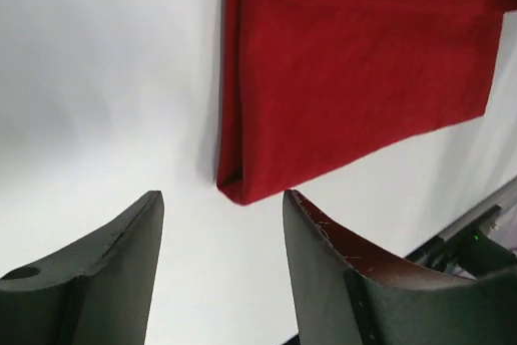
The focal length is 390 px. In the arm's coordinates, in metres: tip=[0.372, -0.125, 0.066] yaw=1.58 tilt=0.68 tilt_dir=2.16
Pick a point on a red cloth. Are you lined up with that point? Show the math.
Red cloth: at (364, 14)
Where the gripper would land, going straight down: (158, 138)
Error right in the picture: about 0.135 m
Error up in the picture: about 0.044 m
Picture right, in the arm's axes = (cos(yaw), sin(yaw)) = (cos(1.58), sin(1.58)) = (-0.009, 1.000)
Picture up, in the arm's axes = (-sin(yaw), cos(yaw)) = (-1.000, -0.009)
Move = error right * picture right + error up * picture up = 0.135 * (-0.009, 1.000) + 0.044 * (-1.000, -0.009) = (-0.045, 0.135) m
Target = tip + move = (0.372, -0.125) + (-0.045, 0.135) = (0.327, 0.010) m
Length of the move = sqrt((-0.045)^2 + 0.135^2) = 0.142 m
Lined up (within 0.02 m)? 0.142 >= 0.02, so no
